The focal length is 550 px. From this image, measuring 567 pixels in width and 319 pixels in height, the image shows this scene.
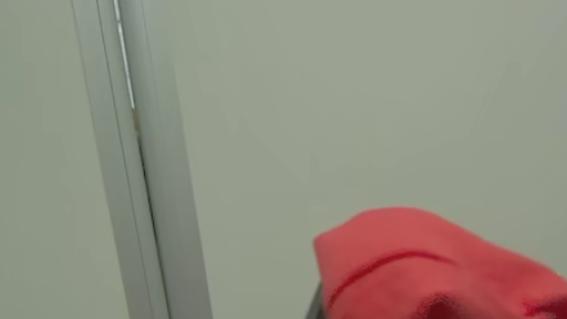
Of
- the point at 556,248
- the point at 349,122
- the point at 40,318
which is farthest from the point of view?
the point at 556,248

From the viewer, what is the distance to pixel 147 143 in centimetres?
49.3

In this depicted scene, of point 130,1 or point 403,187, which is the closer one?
point 130,1

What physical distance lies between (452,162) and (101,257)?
14.75 inches

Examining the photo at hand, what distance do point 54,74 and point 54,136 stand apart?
4.8cm

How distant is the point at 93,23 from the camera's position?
0.48 metres

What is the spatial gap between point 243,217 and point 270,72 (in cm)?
13.8

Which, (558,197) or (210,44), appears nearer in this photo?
(210,44)

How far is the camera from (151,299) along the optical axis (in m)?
0.48

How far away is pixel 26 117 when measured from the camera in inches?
17.78

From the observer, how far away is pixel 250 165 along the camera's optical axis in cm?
51.9

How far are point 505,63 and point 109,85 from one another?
0.44m

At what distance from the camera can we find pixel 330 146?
0.55 m

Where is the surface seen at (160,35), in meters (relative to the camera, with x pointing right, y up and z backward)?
(-0.101, 0.101, -0.496)

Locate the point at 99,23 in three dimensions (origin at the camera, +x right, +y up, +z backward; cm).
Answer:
(-14.4, 10.5, -48.1)

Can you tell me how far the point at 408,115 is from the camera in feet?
1.93

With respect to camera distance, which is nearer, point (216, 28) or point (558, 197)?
point (216, 28)

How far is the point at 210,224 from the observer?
50.2cm

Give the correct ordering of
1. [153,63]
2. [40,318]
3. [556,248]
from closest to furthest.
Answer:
1. [40,318]
2. [153,63]
3. [556,248]

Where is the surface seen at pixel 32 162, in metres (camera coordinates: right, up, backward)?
(-0.188, -0.005, -0.450)

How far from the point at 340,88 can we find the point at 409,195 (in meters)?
0.14

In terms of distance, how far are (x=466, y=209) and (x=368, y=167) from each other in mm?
140

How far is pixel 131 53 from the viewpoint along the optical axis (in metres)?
0.49
